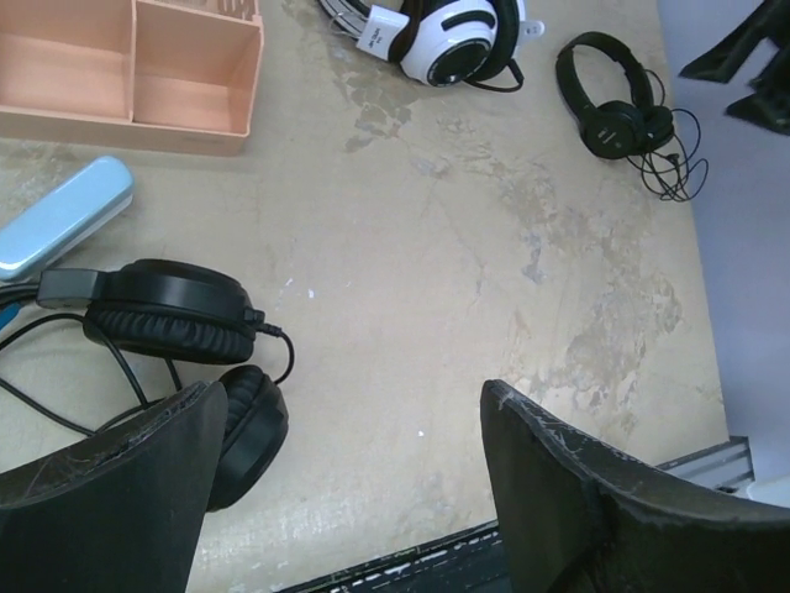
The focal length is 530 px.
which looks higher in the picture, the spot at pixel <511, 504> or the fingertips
the fingertips
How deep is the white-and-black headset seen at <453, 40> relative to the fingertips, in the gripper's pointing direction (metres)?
0.408
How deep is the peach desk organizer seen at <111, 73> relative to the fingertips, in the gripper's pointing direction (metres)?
0.288
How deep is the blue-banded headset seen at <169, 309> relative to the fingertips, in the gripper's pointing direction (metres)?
0.119
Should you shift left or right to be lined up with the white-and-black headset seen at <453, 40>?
right
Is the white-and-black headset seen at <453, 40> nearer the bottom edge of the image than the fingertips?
no
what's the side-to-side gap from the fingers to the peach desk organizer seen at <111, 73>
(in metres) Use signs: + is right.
-0.181
